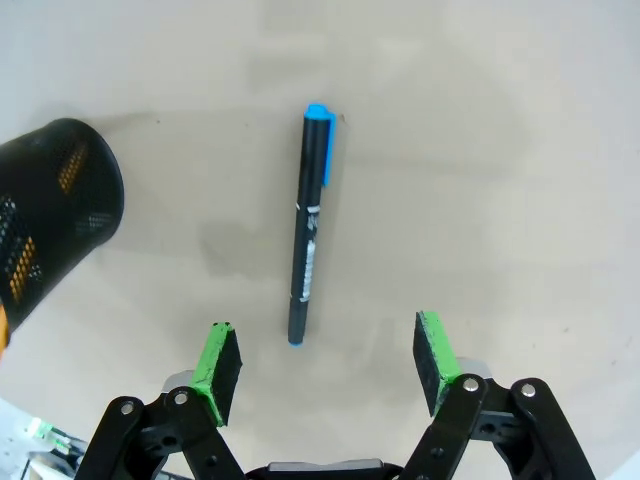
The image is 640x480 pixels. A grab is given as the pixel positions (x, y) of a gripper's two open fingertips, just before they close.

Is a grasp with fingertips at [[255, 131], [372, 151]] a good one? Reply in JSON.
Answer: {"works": false, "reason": "off_balance"}

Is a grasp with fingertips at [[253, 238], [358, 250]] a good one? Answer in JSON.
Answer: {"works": true}

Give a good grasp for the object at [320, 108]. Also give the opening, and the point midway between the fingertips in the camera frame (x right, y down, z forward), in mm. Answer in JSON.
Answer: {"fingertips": [[273, 236], [338, 245]], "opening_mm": 32, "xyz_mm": [-7, -3, 178]}

